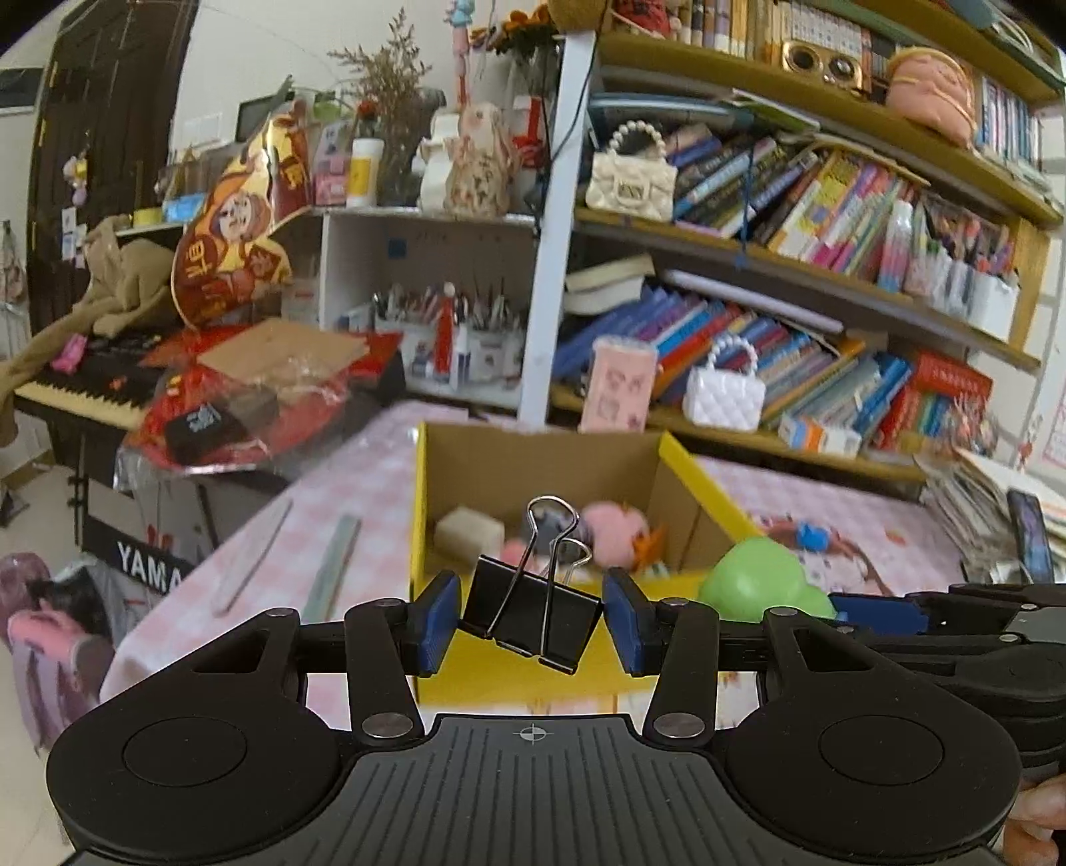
So which is further, the white block at (470, 533) or the green toy at (760, 583)? -> The white block
Do you know how wide the white block at (470, 533) is? In cm, please. -> 6 centimetres
The black binder clip at (533, 613) or the box at (687, 467): which one is farther away from the camera? -> The box
the depth at the pink plush at (617, 527)? In cm, please. -> 45 centimetres
